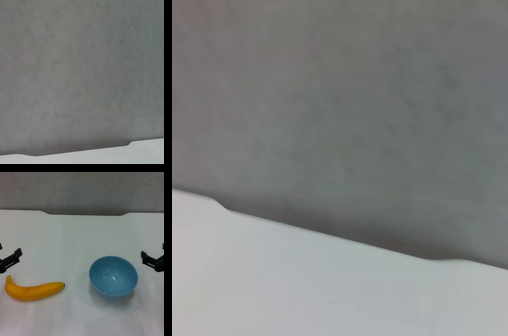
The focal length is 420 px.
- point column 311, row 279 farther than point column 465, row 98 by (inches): 2.7
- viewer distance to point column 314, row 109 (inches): 20.0
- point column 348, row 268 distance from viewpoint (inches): 21.3
